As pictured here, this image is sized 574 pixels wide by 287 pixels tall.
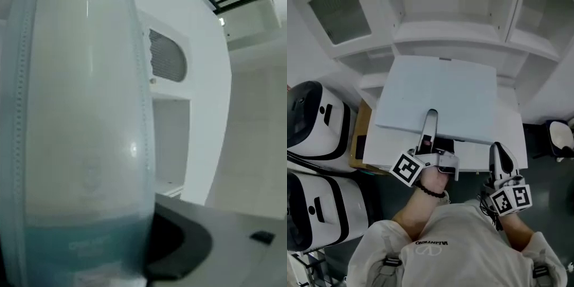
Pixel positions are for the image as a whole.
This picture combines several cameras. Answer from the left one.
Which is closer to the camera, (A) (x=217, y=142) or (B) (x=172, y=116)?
(B) (x=172, y=116)

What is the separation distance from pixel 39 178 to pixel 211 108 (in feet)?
5.637

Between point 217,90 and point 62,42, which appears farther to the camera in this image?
point 217,90

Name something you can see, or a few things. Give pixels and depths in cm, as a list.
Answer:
- packet (75, 141): 6.0 cm

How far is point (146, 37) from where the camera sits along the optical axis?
1.617 ft

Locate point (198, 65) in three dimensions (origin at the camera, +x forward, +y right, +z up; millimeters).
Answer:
(1342, 502, 617)

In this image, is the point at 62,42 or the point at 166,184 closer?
the point at 62,42

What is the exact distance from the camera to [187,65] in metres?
0.699

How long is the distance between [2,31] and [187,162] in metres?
0.935

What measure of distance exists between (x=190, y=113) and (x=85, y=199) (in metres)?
0.757

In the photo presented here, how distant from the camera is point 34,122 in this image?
0.164ft

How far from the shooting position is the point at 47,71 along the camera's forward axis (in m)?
0.051

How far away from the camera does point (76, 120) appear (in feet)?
0.196

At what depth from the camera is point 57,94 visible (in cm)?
5.5

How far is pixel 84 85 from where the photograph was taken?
61mm

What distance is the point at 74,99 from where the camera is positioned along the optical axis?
0.193 feet

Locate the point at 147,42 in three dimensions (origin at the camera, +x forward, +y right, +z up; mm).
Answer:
(497, 38, 334)

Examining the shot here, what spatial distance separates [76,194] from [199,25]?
1.884 meters
